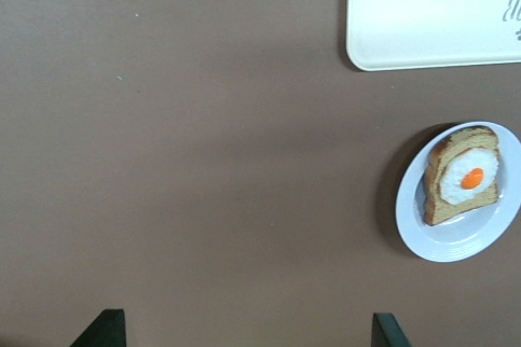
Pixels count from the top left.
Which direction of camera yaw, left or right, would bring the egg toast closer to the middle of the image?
Right

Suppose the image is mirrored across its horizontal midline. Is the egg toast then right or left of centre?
Right

